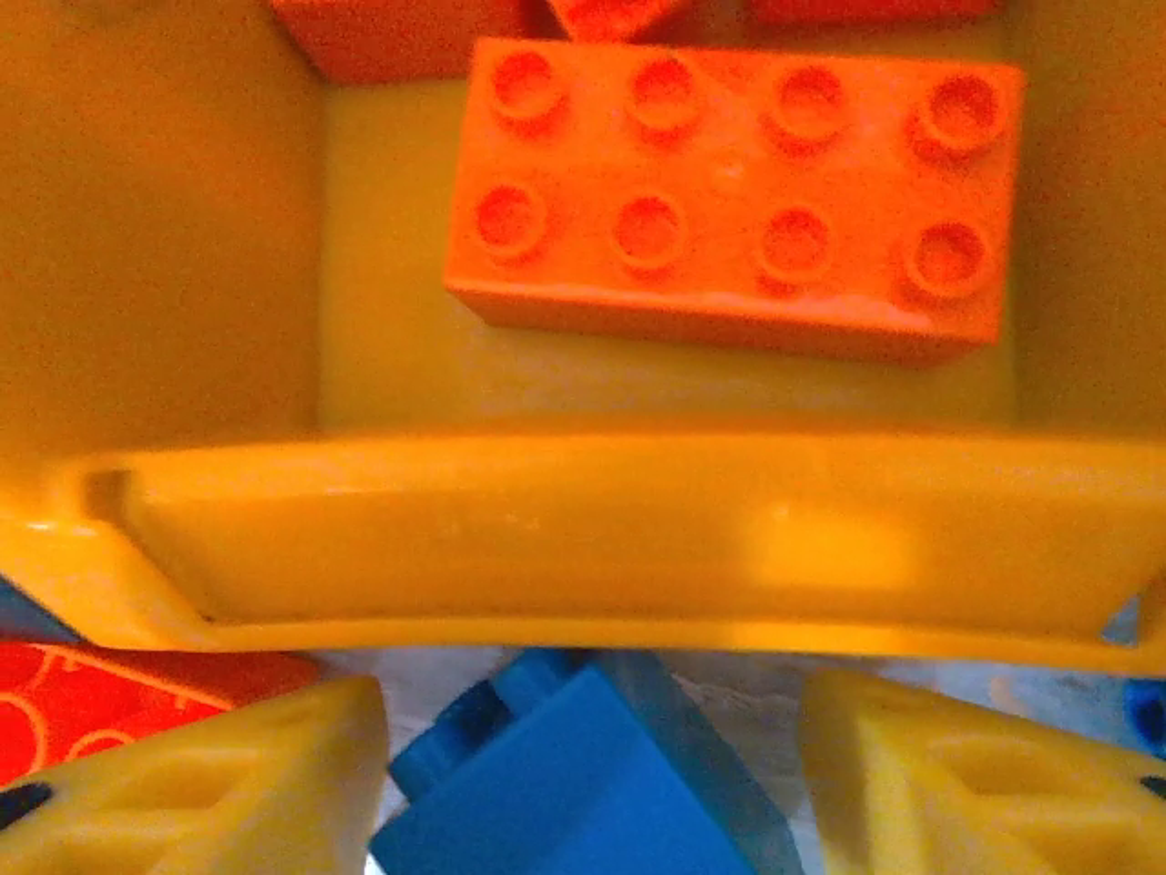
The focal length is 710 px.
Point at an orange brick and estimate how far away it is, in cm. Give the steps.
Position in the image: (729, 201)
Opposite edges: (459, 169), (1010, 216)
Size in the image = sqrt((1010 - 459)**2 + (216 - 169)**2) = 553 px
True size ~ 6.3 cm
Depth = focal length * true size / size in the image = 710 * 6.3 / 553 = 8.1 cm
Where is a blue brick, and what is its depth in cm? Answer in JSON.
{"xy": [547, 812], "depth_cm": 7.1}
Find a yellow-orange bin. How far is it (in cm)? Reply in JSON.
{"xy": [620, 538], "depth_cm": 5.8}
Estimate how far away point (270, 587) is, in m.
0.07
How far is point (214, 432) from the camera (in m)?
0.09
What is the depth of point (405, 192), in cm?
10.6
